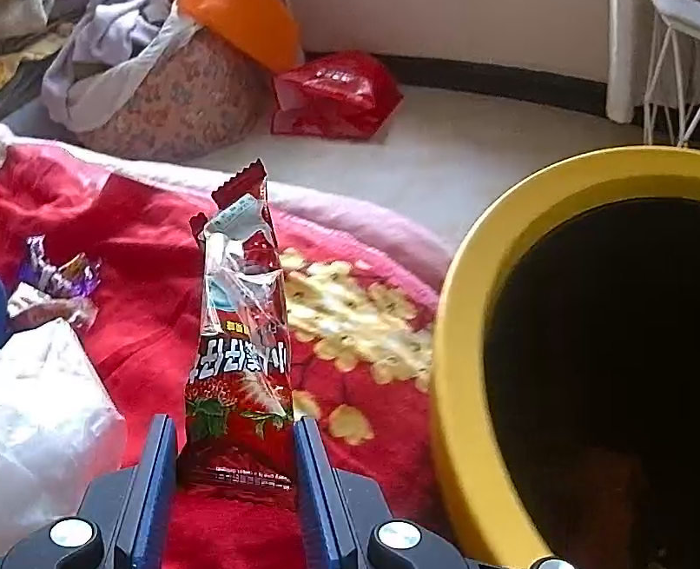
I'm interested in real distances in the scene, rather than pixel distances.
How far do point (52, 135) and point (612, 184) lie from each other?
165.7 cm

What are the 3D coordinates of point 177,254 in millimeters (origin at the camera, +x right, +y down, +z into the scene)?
(-89, -16, 268)

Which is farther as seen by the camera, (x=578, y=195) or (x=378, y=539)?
(x=578, y=195)

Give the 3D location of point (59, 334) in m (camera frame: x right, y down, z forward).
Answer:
(-0.076, 0.013, 0.126)

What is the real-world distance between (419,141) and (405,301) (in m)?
1.125

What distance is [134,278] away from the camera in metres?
0.277

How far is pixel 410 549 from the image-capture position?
0.252ft

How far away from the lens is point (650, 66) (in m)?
0.861

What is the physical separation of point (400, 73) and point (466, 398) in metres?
1.516

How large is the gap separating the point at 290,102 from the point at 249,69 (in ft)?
0.535

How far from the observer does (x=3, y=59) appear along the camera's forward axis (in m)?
1.313

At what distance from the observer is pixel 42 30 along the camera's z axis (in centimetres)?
136.1

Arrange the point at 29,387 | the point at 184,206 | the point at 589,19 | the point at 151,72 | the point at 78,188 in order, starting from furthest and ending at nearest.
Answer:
the point at 151,72
the point at 589,19
the point at 78,188
the point at 184,206
the point at 29,387

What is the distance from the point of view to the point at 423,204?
112.9 centimetres

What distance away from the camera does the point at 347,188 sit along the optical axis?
3.989 ft

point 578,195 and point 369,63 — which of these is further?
point 369,63

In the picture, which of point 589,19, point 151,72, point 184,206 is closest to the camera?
point 184,206

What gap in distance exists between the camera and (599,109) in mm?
1262

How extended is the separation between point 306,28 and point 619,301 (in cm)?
152.7

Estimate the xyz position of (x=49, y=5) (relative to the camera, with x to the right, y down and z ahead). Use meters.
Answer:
(-0.903, -0.915, 1.333)

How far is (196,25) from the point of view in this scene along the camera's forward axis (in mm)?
1246

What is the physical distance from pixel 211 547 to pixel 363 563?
0.358 feet

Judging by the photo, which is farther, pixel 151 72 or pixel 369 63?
pixel 369 63
